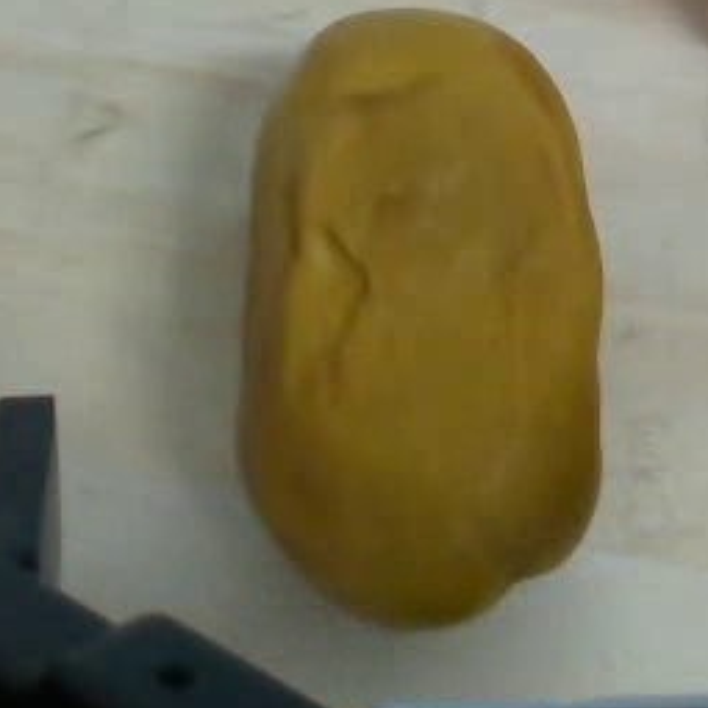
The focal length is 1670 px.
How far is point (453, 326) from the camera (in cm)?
23.9
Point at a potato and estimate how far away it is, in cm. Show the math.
Position in the image: (420, 306)
Edges: (418, 626), (426, 10)
Apparent size = √((426 − 418)² + (626 − 10)²) = 616 px
Physical size ≈ 9.3 cm
Distance from the camera = focal length × physical size ÷ apparent size = 1670 × 9.3 ÷ 616 = 25.2 cm
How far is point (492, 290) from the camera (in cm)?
24.1
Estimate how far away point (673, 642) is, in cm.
27.6
